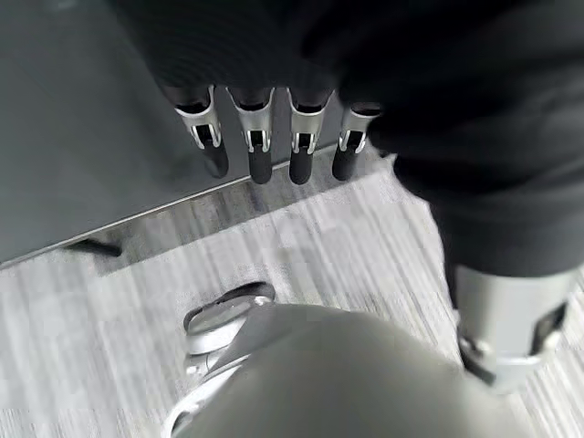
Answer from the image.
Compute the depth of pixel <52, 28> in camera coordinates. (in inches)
6.3 in
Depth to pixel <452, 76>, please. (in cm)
4.8 cm
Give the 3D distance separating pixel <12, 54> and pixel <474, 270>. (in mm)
259 mm
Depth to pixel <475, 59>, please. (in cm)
4.4 cm
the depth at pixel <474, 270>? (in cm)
7.1 cm
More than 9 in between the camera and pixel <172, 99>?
no
